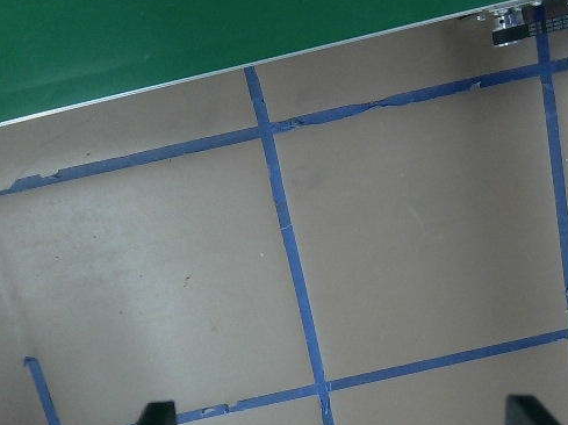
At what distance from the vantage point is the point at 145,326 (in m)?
0.480

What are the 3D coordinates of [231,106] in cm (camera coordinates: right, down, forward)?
(-4.3, -8.7, 44.5)

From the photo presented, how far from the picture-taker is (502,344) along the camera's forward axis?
49.0cm

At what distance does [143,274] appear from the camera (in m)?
0.471

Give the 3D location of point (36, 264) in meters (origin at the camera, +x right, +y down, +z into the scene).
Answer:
(-0.211, 0.044, 0.467)

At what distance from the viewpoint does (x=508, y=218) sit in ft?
1.533

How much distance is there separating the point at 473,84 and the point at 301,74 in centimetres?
14.3

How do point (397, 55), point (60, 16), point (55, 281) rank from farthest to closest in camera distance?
point (55, 281), point (397, 55), point (60, 16)

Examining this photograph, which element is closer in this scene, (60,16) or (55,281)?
(60,16)

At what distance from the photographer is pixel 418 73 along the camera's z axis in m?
0.442

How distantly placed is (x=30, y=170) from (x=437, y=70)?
0.345 m

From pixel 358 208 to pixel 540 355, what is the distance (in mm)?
222

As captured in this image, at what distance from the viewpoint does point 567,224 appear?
46.9cm

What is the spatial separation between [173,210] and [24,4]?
18.6cm

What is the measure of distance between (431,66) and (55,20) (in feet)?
0.932

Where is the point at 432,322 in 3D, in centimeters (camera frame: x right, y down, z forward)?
(13.4, 9.9, 48.4)

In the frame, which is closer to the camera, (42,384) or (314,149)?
(314,149)

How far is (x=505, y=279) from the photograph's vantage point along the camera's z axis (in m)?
0.478

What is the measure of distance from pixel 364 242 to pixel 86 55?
0.262m

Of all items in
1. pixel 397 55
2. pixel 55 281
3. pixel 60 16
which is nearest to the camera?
pixel 60 16

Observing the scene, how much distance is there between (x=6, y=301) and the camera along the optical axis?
47.3 cm

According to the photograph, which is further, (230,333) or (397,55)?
(230,333)

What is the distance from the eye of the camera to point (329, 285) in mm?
476
